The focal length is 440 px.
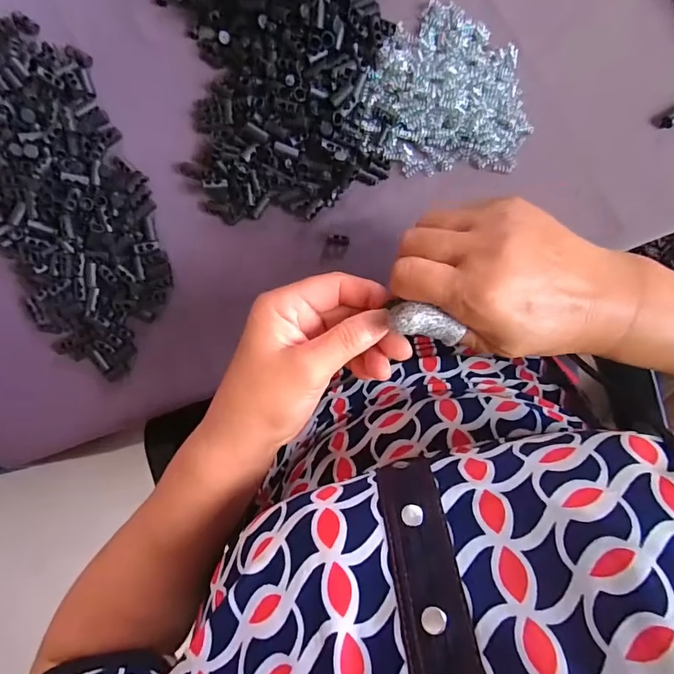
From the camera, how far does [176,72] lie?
34.4 centimetres

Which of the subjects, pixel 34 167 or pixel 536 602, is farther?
pixel 34 167

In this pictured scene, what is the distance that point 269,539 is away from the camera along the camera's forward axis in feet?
0.72

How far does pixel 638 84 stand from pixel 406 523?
0.34 m

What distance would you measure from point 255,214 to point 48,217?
0.15 m

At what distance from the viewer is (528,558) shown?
18.8 cm

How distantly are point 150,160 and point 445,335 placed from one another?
0.27 metres

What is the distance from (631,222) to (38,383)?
47.5 cm

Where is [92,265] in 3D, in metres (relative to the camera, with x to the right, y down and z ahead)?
(-0.186, -0.054, 0.340)

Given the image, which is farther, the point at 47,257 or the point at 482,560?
the point at 47,257

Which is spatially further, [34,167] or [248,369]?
[34,167]

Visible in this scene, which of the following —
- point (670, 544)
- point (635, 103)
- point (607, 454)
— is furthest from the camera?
point (635, 103)

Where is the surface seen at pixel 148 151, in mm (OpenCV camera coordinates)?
(-146, -144, 348)

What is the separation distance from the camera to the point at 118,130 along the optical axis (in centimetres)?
34.9

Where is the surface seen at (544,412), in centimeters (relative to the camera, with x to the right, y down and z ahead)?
(14.4, 5.2, 29.9)

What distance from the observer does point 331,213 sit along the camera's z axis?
0.33 meters

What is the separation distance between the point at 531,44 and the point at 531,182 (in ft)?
0.33

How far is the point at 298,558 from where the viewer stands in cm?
20.7

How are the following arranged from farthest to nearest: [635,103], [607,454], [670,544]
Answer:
[635,103] → [607,454] → [670,544]

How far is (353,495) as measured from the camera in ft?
0.75

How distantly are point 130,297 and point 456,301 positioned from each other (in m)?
0.25

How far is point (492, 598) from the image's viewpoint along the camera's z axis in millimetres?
183

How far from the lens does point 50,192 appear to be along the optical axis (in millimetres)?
332
